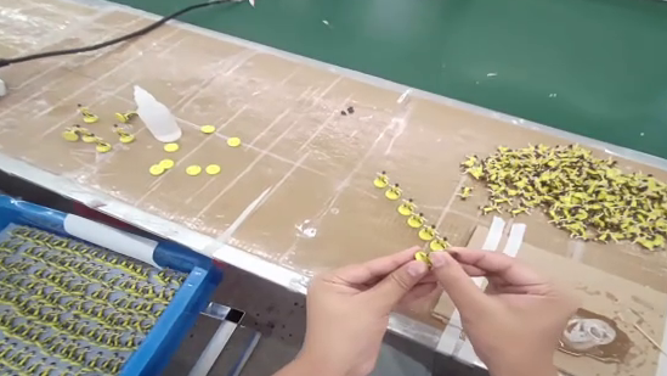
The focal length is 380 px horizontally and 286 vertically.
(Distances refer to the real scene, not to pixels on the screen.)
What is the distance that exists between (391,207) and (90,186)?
1.234 ft

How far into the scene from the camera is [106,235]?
1.799 ft

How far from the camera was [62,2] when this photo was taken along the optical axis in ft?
2.25

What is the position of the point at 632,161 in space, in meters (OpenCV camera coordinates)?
(0.414, -0.047, 0.524)

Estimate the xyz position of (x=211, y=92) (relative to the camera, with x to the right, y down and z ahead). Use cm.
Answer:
(-18.2, -18.8, 57.7)

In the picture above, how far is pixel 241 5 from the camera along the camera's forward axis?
29.61 inches

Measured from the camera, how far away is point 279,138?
52.8 cm

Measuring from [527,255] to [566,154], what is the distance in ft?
0.67

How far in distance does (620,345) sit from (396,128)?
0.42 m

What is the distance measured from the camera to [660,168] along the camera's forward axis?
520 millimetres

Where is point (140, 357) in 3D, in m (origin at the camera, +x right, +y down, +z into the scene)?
(-0.234, 0.270, 0.452)

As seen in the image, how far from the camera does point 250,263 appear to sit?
416mm

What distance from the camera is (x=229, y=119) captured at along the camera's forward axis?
0.55 metres

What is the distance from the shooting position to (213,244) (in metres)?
0.43

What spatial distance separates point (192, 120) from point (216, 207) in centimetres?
18.9

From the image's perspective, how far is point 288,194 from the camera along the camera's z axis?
0.47m
